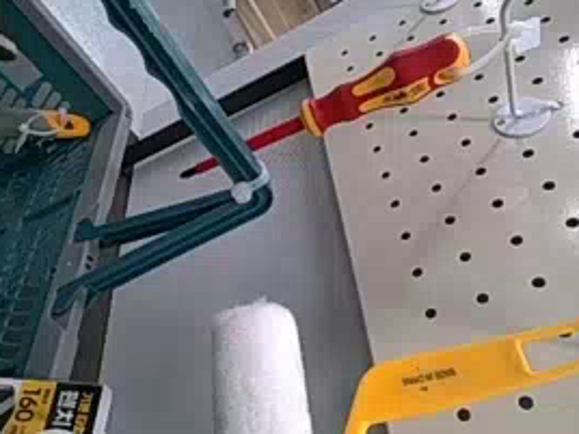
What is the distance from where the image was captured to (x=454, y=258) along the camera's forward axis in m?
0.29

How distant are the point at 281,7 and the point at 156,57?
5.15 m

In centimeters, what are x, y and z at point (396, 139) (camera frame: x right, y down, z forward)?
(8.1, -6.0, 37.2)

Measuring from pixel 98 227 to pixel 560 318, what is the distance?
0.803 feet

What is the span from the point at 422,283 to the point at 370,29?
0.939 ft

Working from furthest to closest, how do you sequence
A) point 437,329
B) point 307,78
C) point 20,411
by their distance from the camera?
1. point 307,78
2. point 437,329
3. point 20,411

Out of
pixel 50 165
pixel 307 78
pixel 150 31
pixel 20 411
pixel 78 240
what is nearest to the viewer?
pixel 150 31

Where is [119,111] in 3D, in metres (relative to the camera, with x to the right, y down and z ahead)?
(-0.124, -0.078, 0.331)

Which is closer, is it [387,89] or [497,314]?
[497,314]

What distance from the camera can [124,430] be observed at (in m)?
0.37

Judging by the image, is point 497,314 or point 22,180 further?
point 22,180

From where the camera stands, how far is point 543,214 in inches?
11.25

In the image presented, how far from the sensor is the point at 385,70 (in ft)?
0.93

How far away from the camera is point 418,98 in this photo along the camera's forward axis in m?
0.29

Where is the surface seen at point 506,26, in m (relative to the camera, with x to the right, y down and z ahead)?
(0.119, -0.105, 0.273)

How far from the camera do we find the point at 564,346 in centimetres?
24.2

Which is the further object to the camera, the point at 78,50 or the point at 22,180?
the point at 22,180

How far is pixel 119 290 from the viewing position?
471mm

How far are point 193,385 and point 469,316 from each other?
0.21 m

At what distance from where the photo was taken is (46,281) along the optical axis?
0.24 metres

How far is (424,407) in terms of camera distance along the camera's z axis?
0.18 m

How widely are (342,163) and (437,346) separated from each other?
0.552 ft

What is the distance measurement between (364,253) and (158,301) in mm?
212
